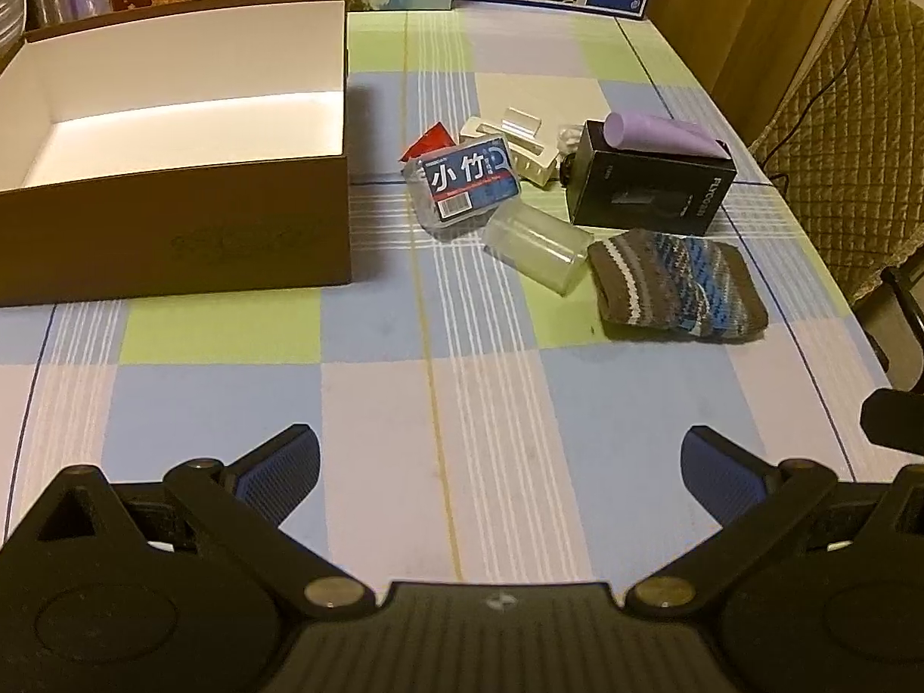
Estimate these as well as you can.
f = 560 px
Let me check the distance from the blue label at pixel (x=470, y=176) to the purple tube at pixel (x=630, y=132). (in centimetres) 12.7 centimetres.
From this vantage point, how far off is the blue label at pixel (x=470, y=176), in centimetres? 43.2 centimetres.
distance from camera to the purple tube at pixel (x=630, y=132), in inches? 15.4 inches.
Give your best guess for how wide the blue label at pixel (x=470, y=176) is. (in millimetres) 52 millimetres.
